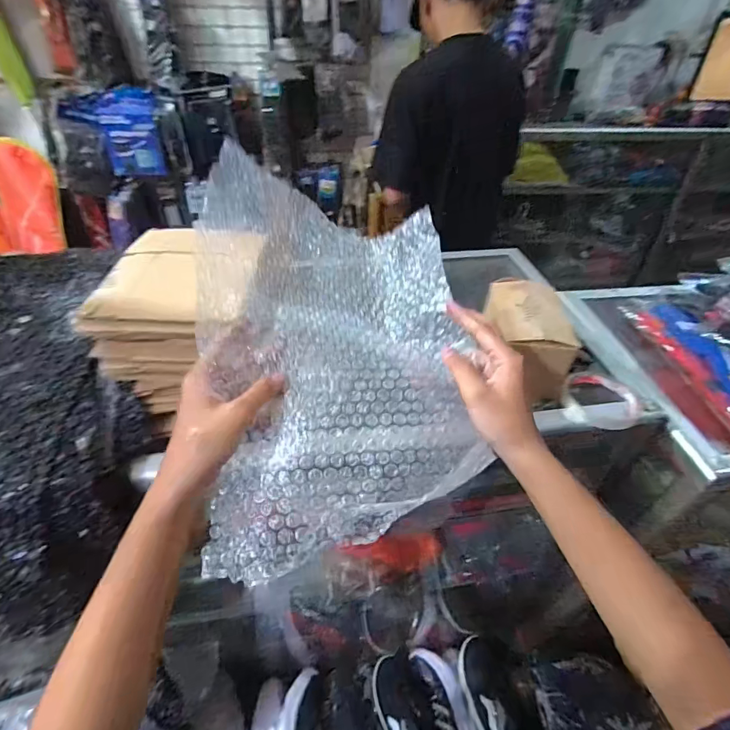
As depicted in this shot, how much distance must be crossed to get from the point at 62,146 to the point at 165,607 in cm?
185.3

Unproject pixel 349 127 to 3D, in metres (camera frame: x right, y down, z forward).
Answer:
(-0.066, -0.986, 1.787)

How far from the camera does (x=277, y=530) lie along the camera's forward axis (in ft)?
1.012

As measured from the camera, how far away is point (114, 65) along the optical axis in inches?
61.18

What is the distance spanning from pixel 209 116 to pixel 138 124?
0.261m

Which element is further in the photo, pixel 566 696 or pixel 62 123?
pixel 62 123

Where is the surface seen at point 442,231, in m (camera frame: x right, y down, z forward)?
(0.214, -0.371, 1.193)

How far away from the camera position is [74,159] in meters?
1.612

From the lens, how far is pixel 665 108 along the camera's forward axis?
67.27 inches

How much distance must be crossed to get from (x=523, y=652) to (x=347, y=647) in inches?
15.96

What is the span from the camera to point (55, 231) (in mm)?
1641

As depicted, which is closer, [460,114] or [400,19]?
[460,114]

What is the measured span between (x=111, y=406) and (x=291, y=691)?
80.5 centimetres

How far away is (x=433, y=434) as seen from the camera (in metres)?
0.360

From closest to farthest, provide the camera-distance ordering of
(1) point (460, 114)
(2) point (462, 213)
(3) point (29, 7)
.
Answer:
(1) point (460, 114)
(2) point (462, 213)
(3) point (29, 7)

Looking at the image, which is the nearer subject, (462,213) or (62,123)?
(462,213)

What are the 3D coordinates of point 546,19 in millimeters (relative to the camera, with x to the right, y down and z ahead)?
(734, -1397, 1741)

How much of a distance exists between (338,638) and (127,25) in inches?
81.29

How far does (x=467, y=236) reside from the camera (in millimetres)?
1236

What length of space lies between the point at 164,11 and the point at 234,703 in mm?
2034

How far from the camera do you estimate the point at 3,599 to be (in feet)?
1.352

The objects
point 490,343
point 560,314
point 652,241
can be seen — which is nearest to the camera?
point 490,343

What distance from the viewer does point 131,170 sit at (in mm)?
1594
